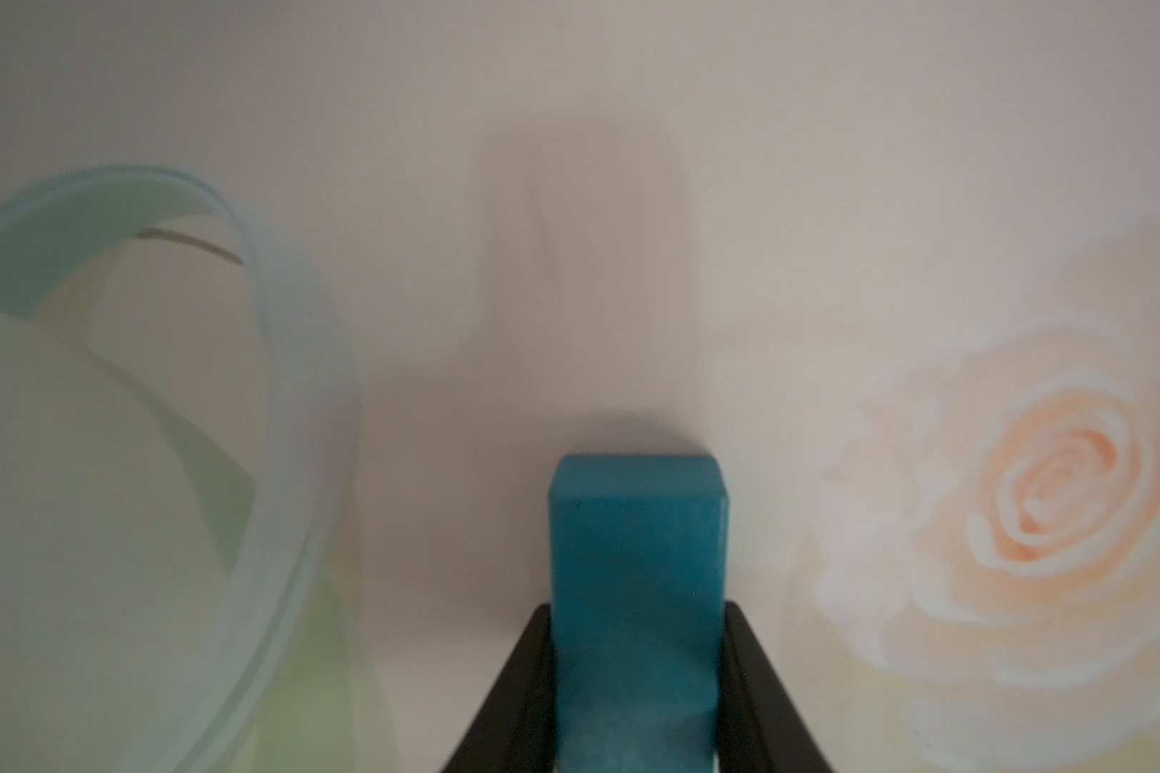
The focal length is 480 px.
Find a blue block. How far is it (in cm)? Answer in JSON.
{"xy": [639, 510], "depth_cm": 7.6}
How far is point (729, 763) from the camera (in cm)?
8.0
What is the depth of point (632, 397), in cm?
8.7
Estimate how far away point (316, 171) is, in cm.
8.1
